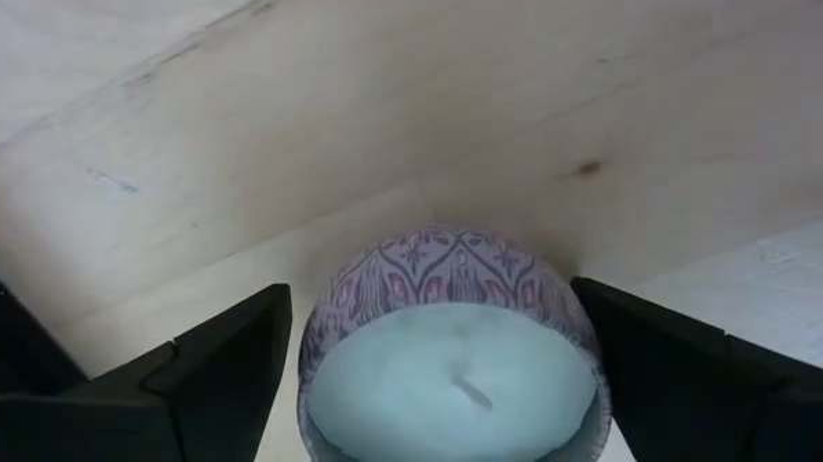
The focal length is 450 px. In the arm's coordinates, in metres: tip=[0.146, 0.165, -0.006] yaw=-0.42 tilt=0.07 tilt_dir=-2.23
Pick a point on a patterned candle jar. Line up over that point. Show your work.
Patterned candle jar: pixel (451, 344)
Where the gripper would land: (426, 296)
Offset right in the image: about 0.003 m
Offset up in the image: about 0.007 m, after correcting for the viewing angle (in raw pixels, the point is below the landing spot)
Image right, in the arm's axes = (cos(yaw), sin(yaw)) = (cos(-0.42), sin(-0.42)) = (0.913, -0.408)
Image up, in the arm's axes = (-sin(yaw), cos(yaw)) = (0.408, 0.913)
Move = offset right * image right + offset up * image up = 0.003 * (0.913, -0.408) + 0.007 * (0.408, 0.913) = (0.006, 0.005) m
Goal = tip + move = (0.146, 0.165) + (0.006, 0.005) = (0.152, 0.170) m
Length of the move = sqrt(0.006^2 + 0.005^2) = 0.008 m
Already lined up (within 0.02 m)? 0.008 < 0.02, so yes
